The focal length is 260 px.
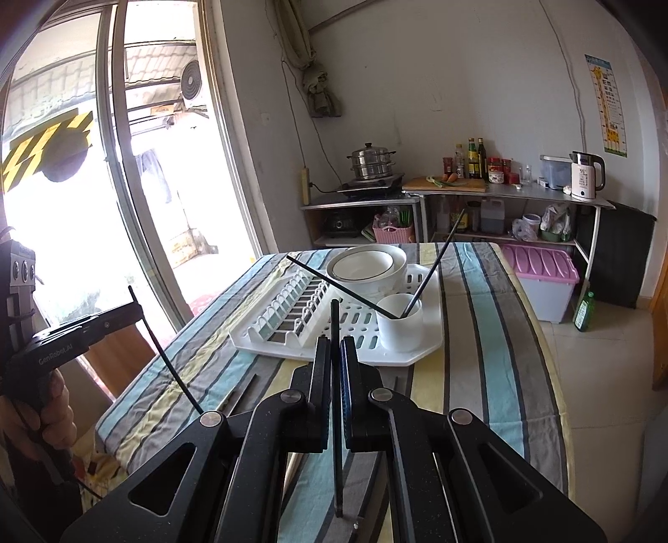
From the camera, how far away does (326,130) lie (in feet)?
5.525

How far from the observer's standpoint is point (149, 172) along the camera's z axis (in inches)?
80.21

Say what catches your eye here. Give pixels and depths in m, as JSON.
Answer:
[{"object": "pink bin", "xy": [541, 272], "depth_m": 1.018}]

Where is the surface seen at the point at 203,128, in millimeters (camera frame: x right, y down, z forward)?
(-1445, -1700, 2248)

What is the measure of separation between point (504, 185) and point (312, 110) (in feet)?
4.413

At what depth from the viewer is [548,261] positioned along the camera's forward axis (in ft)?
3.525

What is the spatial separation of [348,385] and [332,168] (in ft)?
6.291

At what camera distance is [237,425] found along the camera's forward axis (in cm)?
7.0

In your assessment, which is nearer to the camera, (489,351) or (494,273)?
(489,351)

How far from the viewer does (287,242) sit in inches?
60.21

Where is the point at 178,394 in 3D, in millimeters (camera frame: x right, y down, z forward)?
(-271, 202, 364)

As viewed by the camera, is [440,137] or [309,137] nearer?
[440,137]

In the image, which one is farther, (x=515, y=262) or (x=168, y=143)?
(x=168, y=143)

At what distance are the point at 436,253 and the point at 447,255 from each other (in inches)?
1.15

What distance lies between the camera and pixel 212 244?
3.175 meters

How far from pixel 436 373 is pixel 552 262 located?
134.5 cm

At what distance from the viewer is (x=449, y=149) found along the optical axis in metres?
1.364

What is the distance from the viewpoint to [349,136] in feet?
5.392
